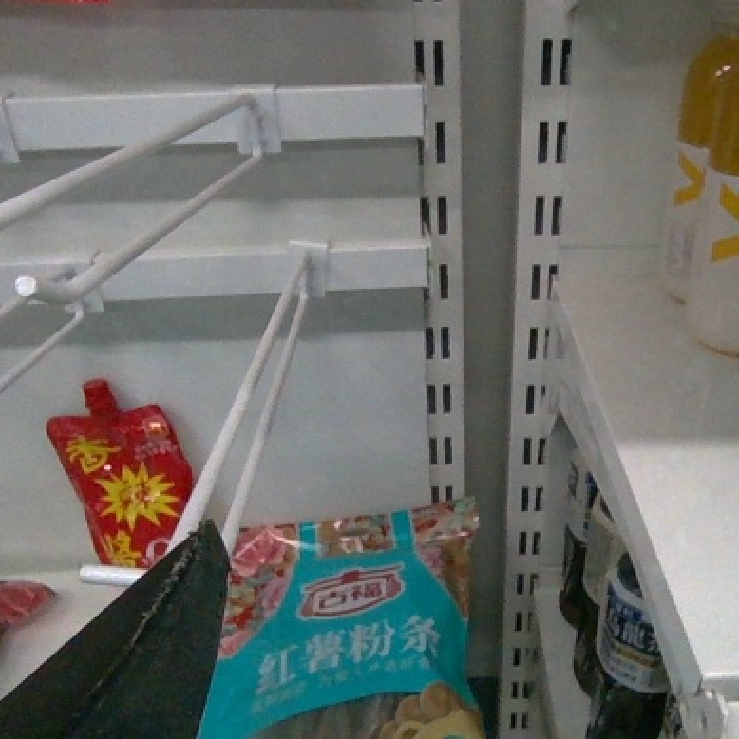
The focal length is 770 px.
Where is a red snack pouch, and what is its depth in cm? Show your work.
Location: (122, 458)
Endpoints: (77, 491), (179, 449)
Size in the image = √((179 − 77)² + (491 − 449)²) = 110 px
Real size ≈ 8.1 cm
Distance from the camera = focal length × real size / size in the image = 770 × 8.1 / 110 = 56.7 cm
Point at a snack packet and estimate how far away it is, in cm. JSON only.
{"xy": [342, 656], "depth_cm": 49.0}
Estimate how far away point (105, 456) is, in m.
0.55
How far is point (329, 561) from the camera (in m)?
0.59
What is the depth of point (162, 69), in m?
0.44
